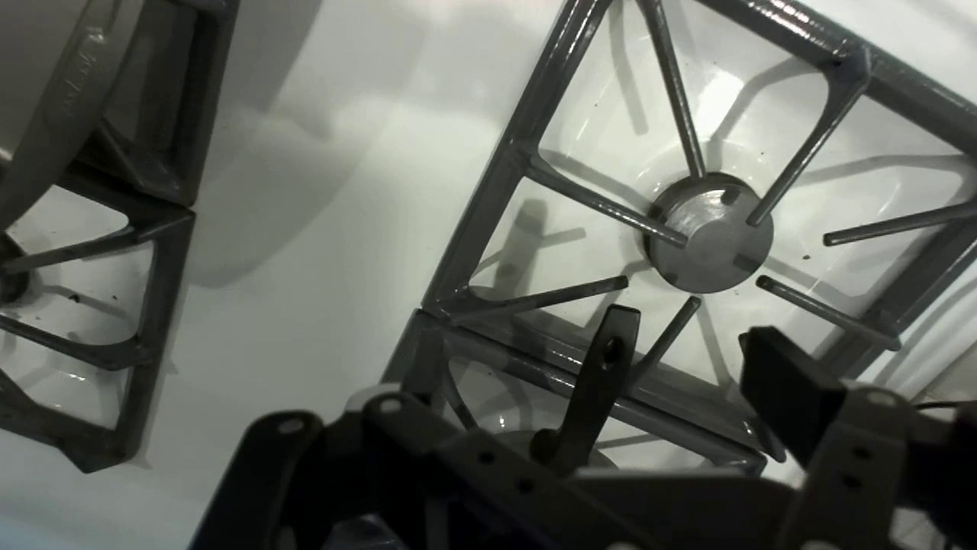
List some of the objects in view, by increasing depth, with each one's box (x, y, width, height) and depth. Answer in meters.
- dark pan handle: [0, 0, 144, 230], 0.218 m
- metal gas burner: [0, 0, 238, 472], 0.307 m
- black stove grate: [80, 0, 159, 206], 0.307 m
- metal gas burner: [385, 0, 592, 473], 0.311 m
- black stove grate: [0, 167, 195, 306], 0.406 m

